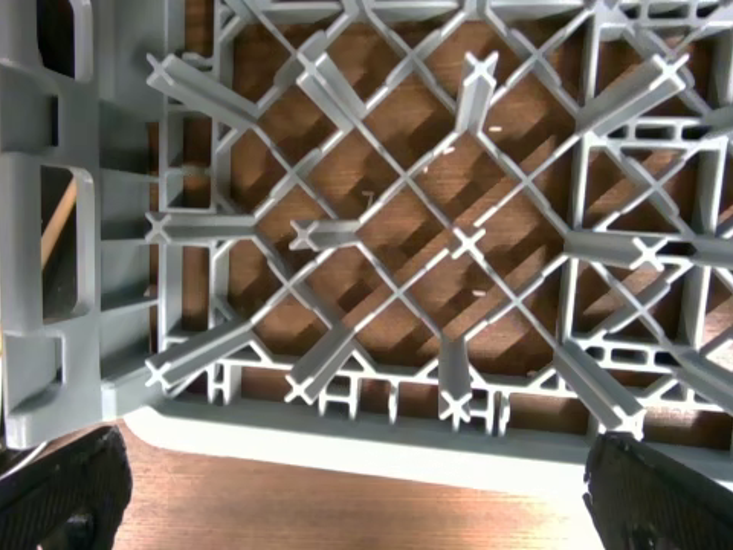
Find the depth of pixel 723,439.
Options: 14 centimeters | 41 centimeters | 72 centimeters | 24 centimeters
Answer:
24 centimeters
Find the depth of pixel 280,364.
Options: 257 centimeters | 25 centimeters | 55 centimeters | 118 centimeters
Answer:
25 centimeters
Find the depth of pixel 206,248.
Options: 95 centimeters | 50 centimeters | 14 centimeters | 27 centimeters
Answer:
27 centimeters
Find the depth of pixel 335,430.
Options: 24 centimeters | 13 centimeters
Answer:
24 centimeters
